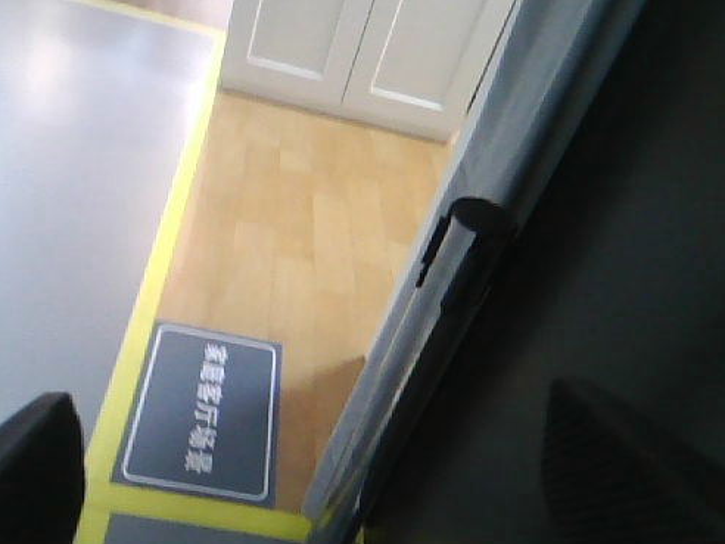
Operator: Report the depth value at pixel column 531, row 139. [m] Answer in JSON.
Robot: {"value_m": 0.823}
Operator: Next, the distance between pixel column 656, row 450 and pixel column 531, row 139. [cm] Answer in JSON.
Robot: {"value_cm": 76.3}
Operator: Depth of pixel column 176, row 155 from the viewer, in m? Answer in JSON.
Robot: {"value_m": 2.227}
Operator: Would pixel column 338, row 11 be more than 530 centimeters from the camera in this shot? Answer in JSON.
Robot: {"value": false}
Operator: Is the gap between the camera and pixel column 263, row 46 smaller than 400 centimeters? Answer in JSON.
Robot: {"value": true}
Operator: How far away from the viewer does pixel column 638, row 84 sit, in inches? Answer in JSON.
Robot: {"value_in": 29.7}
